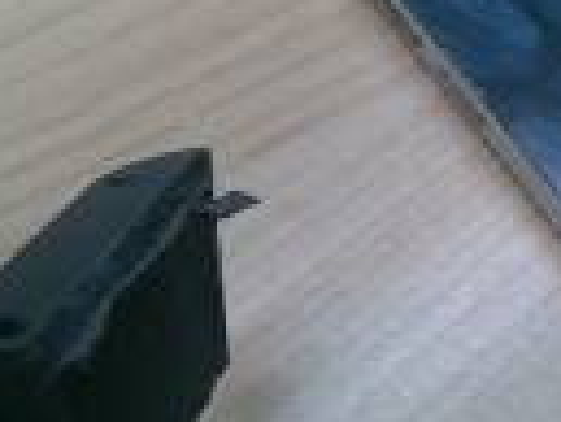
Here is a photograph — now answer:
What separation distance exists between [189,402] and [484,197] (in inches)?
2.45

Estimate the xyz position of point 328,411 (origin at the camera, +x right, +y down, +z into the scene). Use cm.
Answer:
(0.6, 2.5, 12.0)

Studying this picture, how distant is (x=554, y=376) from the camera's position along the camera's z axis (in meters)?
0.119

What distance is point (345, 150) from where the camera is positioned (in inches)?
5.35

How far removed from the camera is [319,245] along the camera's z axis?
0.130m

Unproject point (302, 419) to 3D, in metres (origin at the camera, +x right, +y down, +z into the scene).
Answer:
(0.003, 0.026, 0.119)

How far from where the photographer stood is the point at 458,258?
0.127m

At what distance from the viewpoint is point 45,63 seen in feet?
0.480

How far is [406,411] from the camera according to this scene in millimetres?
119

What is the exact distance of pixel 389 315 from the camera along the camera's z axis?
0.125m

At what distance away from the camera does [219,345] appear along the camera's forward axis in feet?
0.292

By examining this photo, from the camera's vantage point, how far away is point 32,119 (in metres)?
0.142

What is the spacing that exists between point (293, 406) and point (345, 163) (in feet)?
0.115

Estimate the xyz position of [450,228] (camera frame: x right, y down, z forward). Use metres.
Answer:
(0.024, 0.002, 0.129)

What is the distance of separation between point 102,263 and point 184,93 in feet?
0.237

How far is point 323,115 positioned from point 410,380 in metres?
0.041

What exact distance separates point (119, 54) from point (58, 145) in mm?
17
